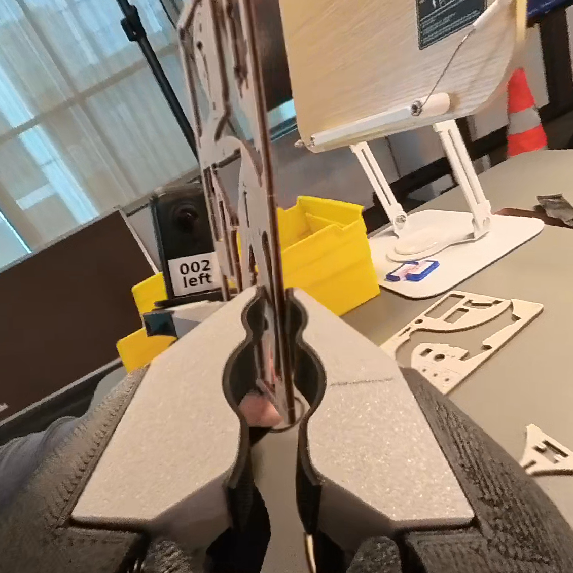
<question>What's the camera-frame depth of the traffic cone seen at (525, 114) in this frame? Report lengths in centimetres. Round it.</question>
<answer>Approx. 129 cm.</answer>
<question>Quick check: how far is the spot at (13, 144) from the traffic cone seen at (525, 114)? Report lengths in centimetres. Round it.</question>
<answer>Approx. 265 cm.</answer>
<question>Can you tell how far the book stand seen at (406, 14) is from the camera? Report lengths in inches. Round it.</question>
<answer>Approx. 15 in.</answer>
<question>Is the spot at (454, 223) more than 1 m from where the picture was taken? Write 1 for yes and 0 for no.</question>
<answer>0</answer>
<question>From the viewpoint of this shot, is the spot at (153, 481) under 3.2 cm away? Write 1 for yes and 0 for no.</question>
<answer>0</answer>
